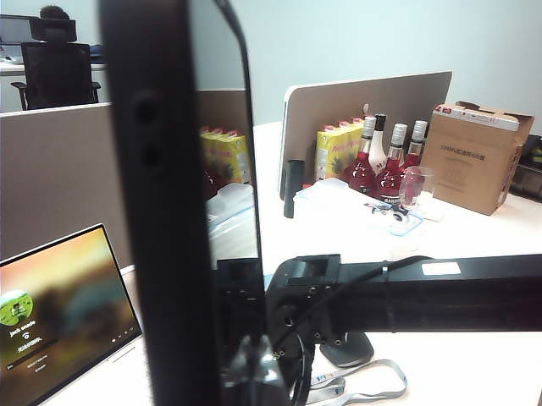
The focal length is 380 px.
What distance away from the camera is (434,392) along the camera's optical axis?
1.932ft

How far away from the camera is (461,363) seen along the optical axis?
645mm

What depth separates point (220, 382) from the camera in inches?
2.93

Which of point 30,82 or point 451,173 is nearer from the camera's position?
point 451,173

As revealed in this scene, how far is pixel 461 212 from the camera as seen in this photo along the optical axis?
1.204 metres

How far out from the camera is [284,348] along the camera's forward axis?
304 millimetres

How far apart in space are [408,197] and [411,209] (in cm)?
3.1

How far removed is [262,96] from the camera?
9.445 ft

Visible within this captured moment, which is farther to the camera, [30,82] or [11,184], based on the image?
[30,82]

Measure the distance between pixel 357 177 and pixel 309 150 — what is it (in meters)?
0.157

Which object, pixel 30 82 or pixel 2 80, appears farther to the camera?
pixel 2 80

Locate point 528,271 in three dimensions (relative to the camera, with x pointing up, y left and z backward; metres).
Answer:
(-0.046, -0.171, -0.263)

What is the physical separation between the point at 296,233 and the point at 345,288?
2.267ft

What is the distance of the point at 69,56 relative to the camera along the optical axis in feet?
9.927

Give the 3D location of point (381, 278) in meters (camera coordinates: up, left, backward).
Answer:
(-0.056, -0.077, -0.287)

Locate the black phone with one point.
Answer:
[157,212]

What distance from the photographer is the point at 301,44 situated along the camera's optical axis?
8.310ft

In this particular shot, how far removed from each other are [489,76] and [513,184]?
751mm
